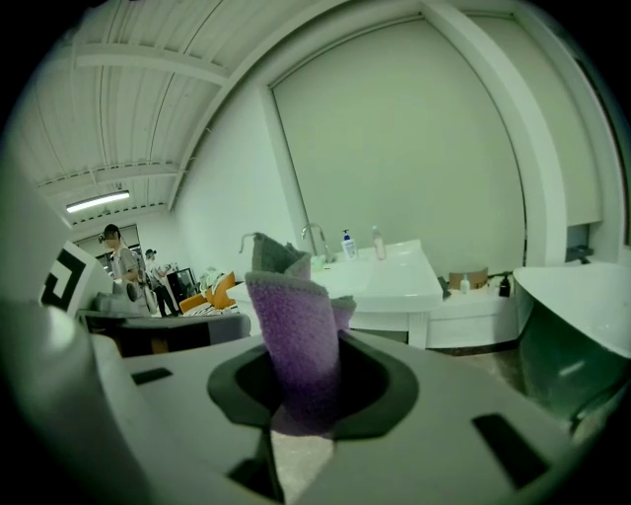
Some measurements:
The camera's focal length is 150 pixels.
Q1. Does the spot at (323, 198) appear deeper in the image than the purple cloth at (294, 324)?
A) Yes
B) No
A1. A

Q2. How far apart, point to point, are the spot at (441, 164) and the purple cloth at (294, 324)?
A) 1078 mm
B) 753 mm
A2. A

Q3. Quick one: the spot at (222, 263) nearer the lens than the spot at (441, 164)?
A) Yes
B) No
A3. B

Q4. Tell me the distance from the viewpoint to the spot at (221, 165).
A) 1341 mm
B) 923 mm
C) 1949 mm
D) 635 mm
A4. A

